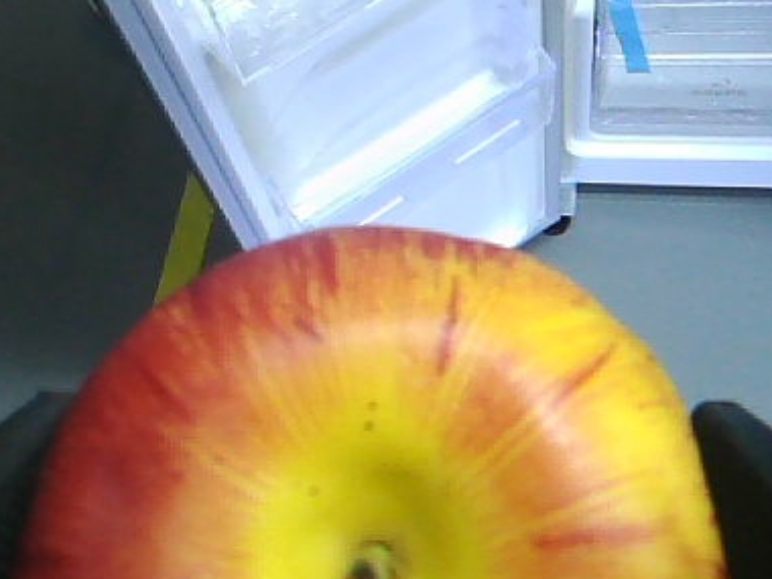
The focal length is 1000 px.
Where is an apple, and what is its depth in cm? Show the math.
Location: (376, 486)
Edge pixels: (39, 483), (703, 483)
Size in pixels = 703 - 39 = 664 px
True size ≈ 6.3 cm
Distance = focal length × true size / size in pixels = 1000 × 6.3 / 664 = 9.5 cm
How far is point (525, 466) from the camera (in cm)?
9.2
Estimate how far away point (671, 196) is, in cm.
133.4
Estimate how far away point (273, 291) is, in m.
0.099
